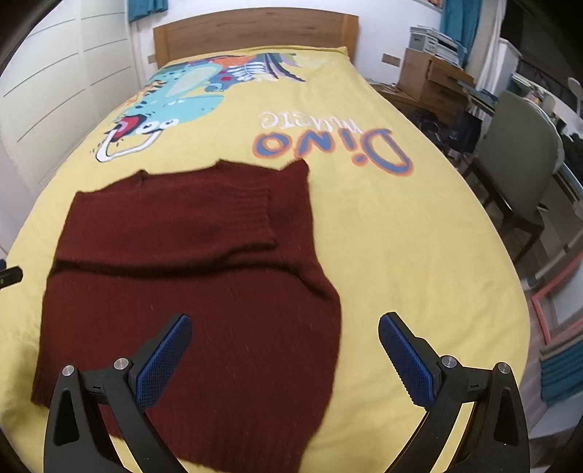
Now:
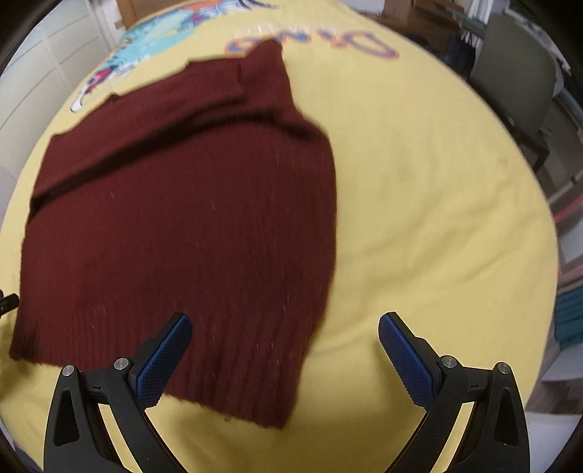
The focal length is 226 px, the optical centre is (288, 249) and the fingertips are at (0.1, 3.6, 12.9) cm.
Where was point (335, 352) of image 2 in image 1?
[328, 448]
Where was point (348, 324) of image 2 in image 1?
[337, 430]
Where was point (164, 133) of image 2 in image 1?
[199, 265]
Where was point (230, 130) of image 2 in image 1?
[260, 277]
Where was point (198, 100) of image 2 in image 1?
[232, 235]
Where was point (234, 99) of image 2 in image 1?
[266, 245]
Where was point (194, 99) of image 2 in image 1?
[228, 231]
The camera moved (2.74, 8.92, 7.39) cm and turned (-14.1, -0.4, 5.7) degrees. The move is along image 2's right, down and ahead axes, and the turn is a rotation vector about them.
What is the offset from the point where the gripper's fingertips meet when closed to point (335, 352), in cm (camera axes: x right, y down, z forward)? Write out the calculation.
In image 1: (328, 448)
Lens distortion: too large to triangulate
Depth ≈ 13.8 cm
Right of the camera ≈ 3.2 cm
Down from the camera ≈ 6.9 cm
From the fingertips = (right, down, depth) - fingertips = (3.2, 6.9, 13.8) - (0.1, 3.6, 12.9) = (3.1, 3.3, 0.9) cm
If I closed now, would that point be between the fingertips? no
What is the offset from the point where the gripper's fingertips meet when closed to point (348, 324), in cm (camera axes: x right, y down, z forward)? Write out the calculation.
In image 1: (337, 430)
Lens distortion: too large to triangulate
Depth ≈ 14.7 cm
Right of the camera ≈ 4.2 cm
Down from the camera ≈ 5.2 cm
From the fingertips = (right, down, depth) - fingertips = (4.2, 5.2, 14.7) - (0.1, 3.6, 12.9) = (4.1, 1.6, 1.8) cm
If I closed now, would that point be between the fingertips? no
